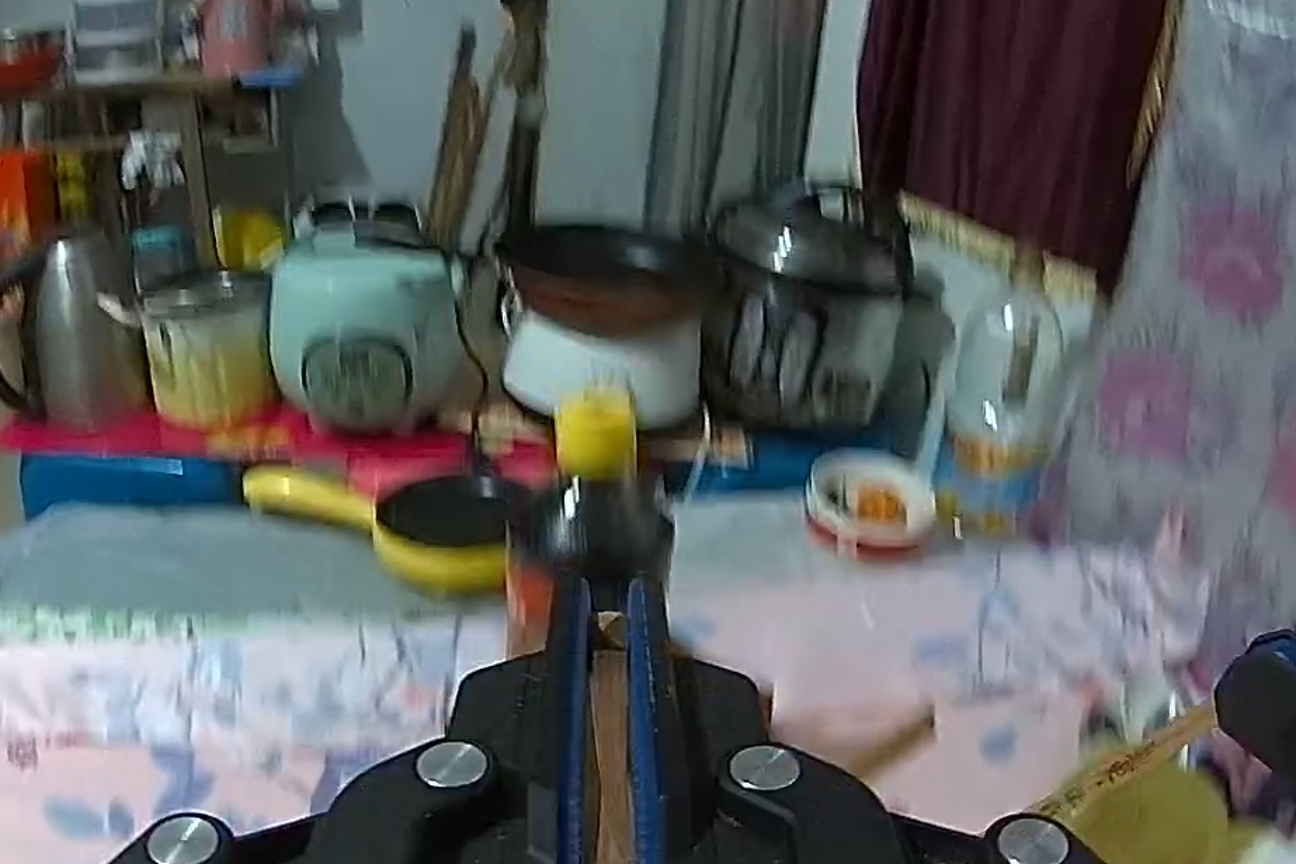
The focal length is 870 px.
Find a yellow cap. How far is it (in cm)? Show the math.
Pixel: (593, 464)
Edges: (593, 388), (598, 481)
Span in pixels = √((598 - 593)² + (481 - 388)²) = 93 px
Physical span ≈ 3.9 cm
Distance = focal length × physical span / span in pixels = 870 × 3.9 / 93 = 36.5 cm
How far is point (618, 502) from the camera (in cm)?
36.7
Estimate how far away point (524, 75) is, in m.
2.201
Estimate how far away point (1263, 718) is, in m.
0.119
